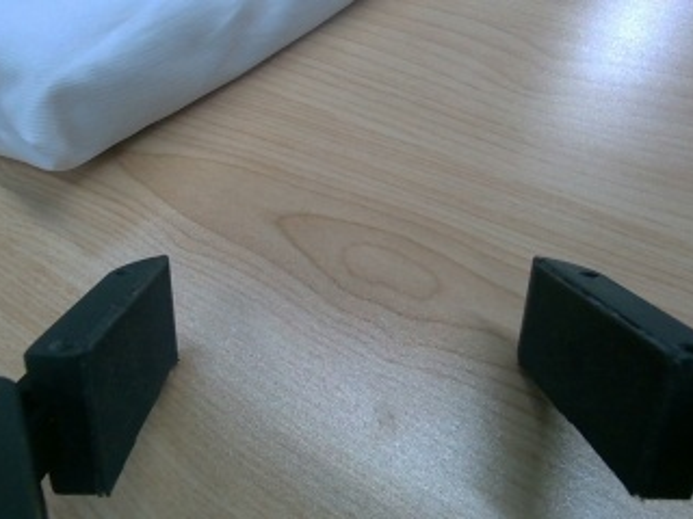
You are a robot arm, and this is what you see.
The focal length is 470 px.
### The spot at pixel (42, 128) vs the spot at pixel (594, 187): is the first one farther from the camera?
no

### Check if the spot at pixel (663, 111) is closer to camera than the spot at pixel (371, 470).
no

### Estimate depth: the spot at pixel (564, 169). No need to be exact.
around 14 cm

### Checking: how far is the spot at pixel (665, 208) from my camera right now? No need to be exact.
around 14 cm

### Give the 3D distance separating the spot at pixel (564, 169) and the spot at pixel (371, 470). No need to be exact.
around 10 cm

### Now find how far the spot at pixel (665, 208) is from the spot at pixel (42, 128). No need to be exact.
around 16 cm

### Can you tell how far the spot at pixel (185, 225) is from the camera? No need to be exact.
around 12 cm

